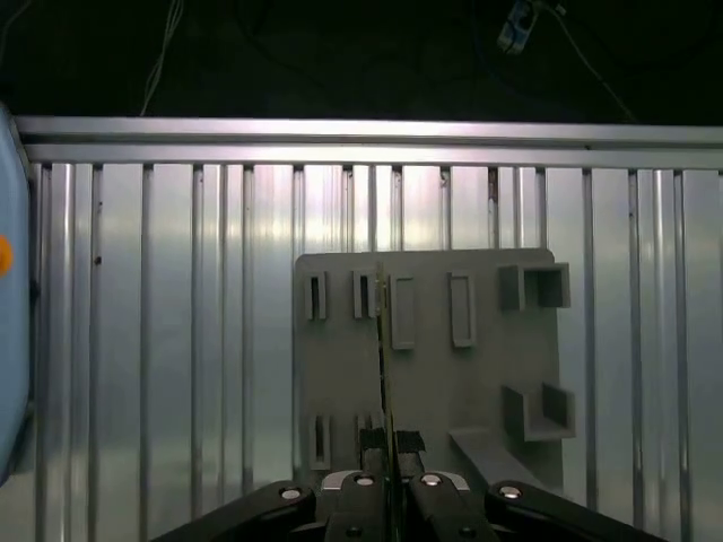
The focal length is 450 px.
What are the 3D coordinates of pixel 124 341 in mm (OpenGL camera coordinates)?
(-184, -50, -349)

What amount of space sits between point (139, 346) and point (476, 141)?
31.6 centimetres

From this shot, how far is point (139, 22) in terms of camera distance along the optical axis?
1.179m

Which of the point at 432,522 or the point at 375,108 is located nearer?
the point at 432,522

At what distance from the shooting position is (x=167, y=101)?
3.824 feet

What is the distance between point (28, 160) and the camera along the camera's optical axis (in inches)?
13.67

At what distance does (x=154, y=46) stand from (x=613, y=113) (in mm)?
1245

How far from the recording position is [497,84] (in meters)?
1.188

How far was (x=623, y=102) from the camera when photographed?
1.204 metres

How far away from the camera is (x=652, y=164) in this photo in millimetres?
370

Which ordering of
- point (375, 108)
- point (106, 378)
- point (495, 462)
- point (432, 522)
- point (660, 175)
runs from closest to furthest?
point (432, 522) < point (495, 462) < point (106, 378) < point (660, 175) < point (375, 108)

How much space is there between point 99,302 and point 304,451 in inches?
7.81

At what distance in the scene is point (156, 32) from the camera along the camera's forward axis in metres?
1.178

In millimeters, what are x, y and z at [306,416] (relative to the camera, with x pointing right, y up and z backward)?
(-41, -107, -345)

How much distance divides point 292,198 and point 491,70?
3.436 feet

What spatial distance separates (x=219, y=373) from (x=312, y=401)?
0.076 m

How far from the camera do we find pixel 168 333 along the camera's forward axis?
1.151ft

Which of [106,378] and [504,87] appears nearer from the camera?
[106,378]

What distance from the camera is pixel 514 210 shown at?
1.204 feet

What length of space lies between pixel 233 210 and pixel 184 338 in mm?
108

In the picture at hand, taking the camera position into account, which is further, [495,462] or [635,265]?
[635,265]

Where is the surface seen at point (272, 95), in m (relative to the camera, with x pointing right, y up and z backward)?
(-0.227, 0.477, -1.167)

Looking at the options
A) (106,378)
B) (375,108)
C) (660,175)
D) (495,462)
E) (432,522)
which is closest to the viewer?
(432,522)
